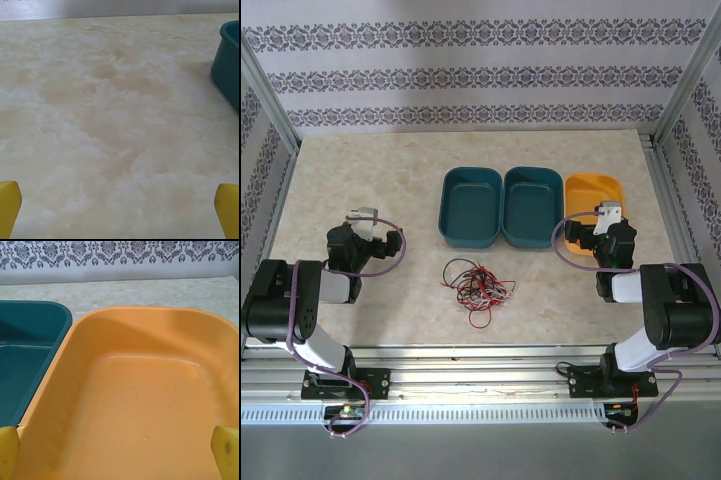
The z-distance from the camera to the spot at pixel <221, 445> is 0.09 metres.
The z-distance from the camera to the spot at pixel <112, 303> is 0.36 metres.
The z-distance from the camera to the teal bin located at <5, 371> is 0.24 metres.
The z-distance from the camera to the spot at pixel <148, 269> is 0.42 metres.
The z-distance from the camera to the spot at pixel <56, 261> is 0.41 metres.
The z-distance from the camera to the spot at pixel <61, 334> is 0.19 metres.
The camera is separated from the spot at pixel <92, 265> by 0.42 metres.
